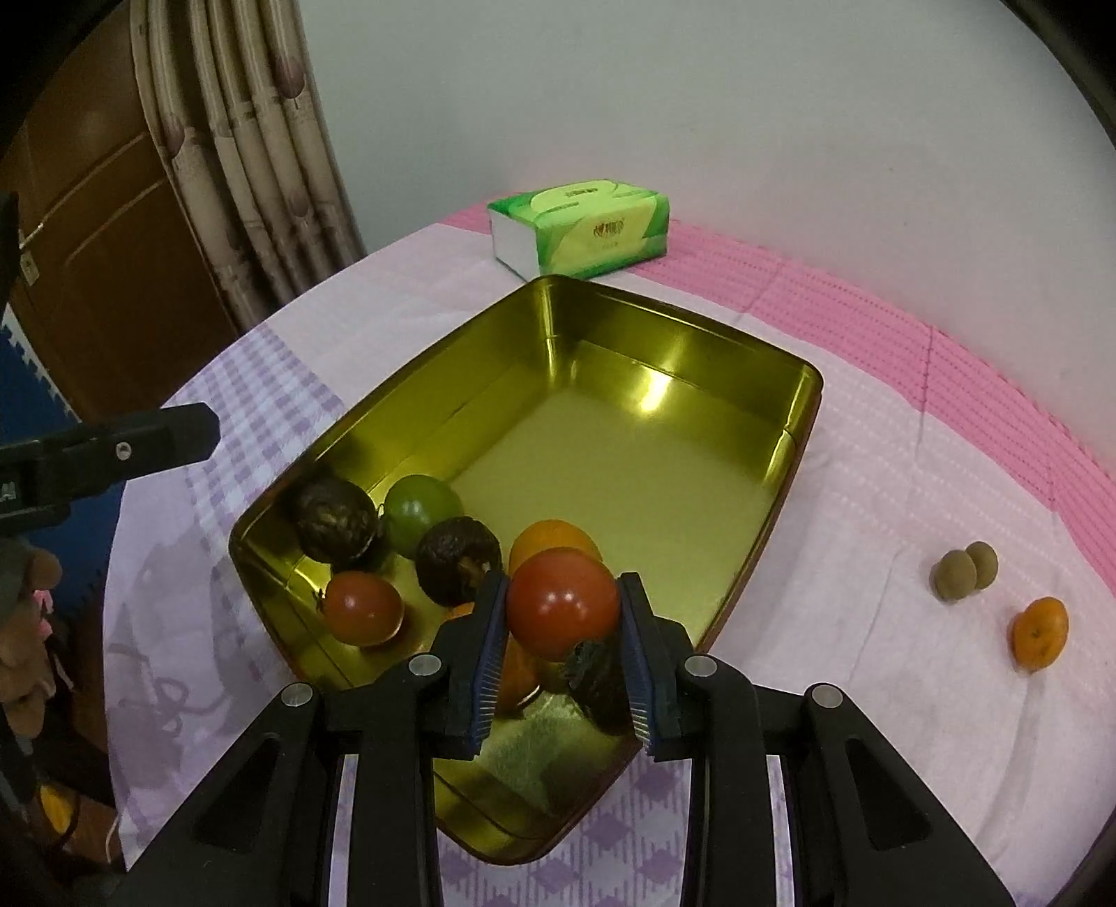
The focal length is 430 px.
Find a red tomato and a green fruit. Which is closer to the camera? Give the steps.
Red tomato: pixel (562, 608), depth ~ 9.5 cm
Green fruit: pixel (423, 510), depth ~ 17.0 cm
Depths: 9.5 < 17.0
Answer: red tomato
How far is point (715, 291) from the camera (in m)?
0.315
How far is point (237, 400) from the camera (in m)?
0.294
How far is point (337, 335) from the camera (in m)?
0.326
